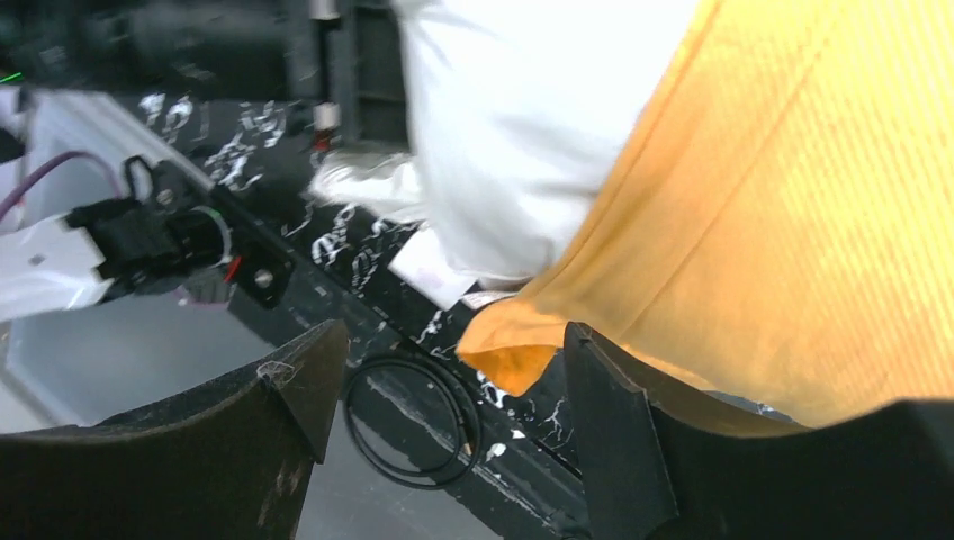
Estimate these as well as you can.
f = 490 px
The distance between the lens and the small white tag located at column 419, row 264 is 31.7 centimetres.
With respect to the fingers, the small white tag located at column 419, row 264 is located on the left.
